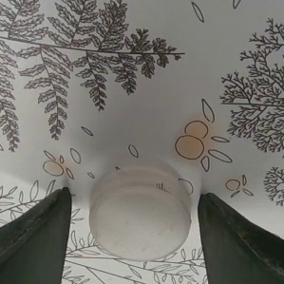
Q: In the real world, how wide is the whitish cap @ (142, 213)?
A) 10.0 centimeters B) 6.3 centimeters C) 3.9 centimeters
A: C)
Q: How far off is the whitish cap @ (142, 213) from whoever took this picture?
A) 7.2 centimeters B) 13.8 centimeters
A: B)
